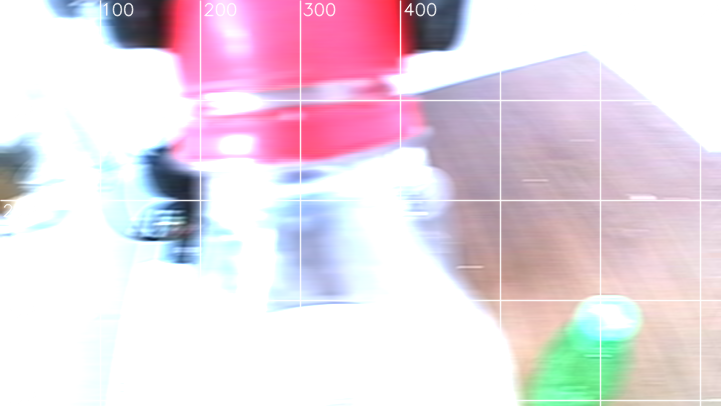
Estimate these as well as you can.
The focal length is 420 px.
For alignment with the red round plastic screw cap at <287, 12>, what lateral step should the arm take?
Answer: left: 0.3 inches
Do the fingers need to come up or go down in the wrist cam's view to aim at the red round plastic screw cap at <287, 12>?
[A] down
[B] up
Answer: B
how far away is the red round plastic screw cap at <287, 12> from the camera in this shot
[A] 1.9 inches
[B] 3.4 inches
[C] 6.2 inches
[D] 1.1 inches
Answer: A
